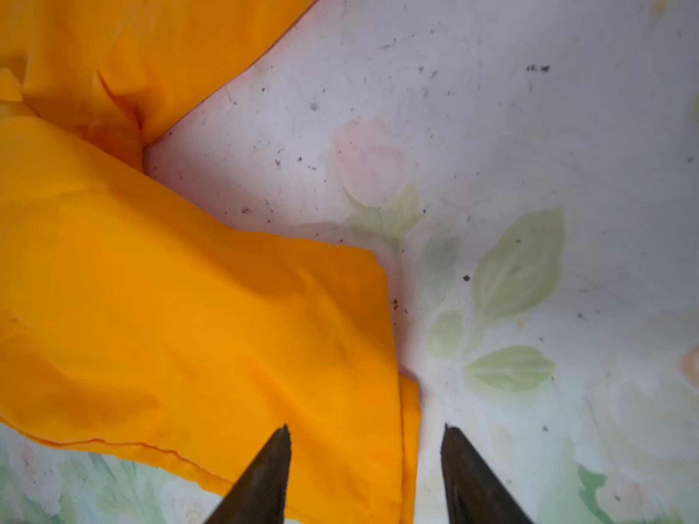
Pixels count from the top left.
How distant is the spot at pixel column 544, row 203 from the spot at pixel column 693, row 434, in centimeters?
about 10.6 centimeters
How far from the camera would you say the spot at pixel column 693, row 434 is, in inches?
about 4.2 inches
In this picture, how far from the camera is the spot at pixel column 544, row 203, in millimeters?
about 121 millimeters
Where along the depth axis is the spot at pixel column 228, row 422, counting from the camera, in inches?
about 7.5 inches
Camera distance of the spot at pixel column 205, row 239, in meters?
about 0.148 meters
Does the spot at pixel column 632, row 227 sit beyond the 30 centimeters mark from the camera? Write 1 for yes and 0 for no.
0
